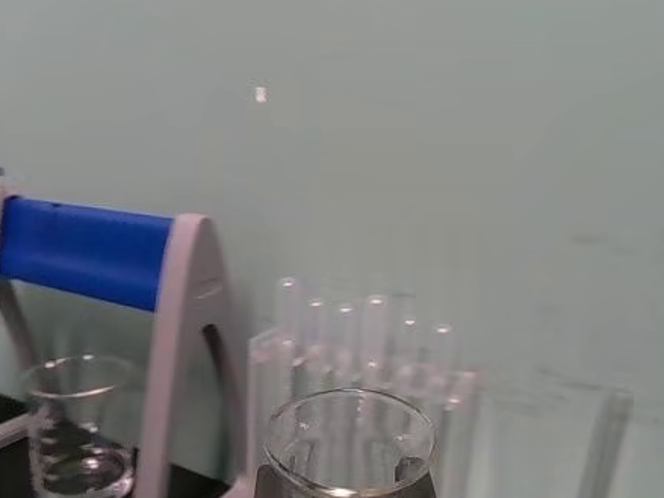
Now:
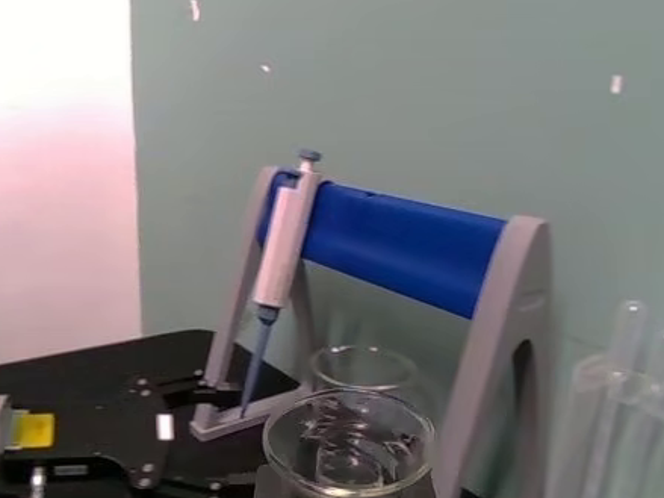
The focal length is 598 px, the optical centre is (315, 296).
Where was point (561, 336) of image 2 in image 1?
[253, 318]
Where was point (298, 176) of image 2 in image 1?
out of view
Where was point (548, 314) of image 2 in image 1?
[227, 298]
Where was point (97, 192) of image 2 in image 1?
out of view
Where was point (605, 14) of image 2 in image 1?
[243, 35]
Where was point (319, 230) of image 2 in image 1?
[12, 246]
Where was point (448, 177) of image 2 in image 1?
[140, 184]
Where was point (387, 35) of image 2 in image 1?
[65, 49]
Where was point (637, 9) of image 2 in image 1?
[265, 32]
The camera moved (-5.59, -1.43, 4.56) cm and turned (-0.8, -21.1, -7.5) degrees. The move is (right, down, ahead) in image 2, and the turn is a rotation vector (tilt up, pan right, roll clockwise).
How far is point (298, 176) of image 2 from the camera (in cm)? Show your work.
In image 1: out of view, so can't triangulate
Depth by eye ≈ 50.5 cm
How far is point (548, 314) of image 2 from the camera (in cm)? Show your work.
In image 1: (227, 298)
Lens distortion: small
Without the rotation = (227, 298) rotated by (0.8, 21.1, 7.5) degrees = (451, 293)
Parallax in x = 451 - 548 = -97 px
Pixels from centre = 451 - 315 = 136 px
Depth = (focal length · move right - pixels from centre · move ahead) / parallax = (598 · (-5.59) - 136 · 4.56) / (-97) = (-3342.82 - 620.16) / (-97) = -3962.98 / (-97) = 40.9 cm
